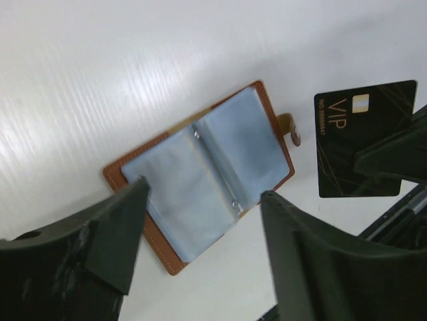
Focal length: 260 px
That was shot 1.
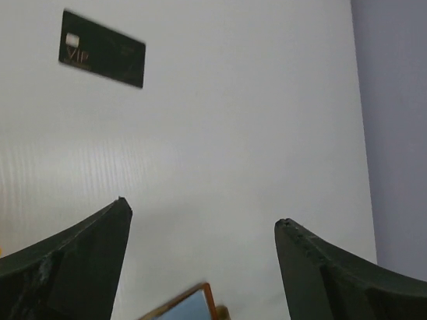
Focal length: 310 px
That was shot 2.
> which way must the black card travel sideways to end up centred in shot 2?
Right.
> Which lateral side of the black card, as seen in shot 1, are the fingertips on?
Left.
